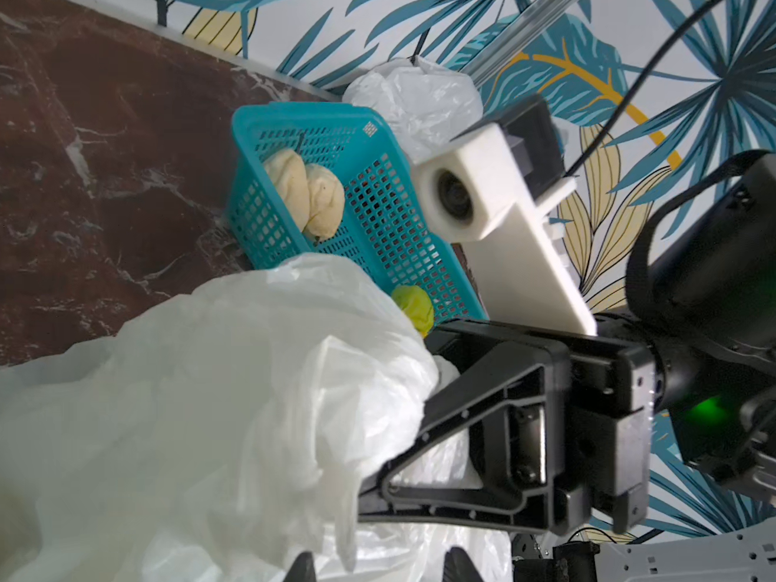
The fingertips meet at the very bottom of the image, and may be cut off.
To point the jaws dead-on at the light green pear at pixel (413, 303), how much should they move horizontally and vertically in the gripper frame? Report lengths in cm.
right: 4.3 centimetres, down: 10.5 centimetres
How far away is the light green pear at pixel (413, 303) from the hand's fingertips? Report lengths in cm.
43.3 centimetres
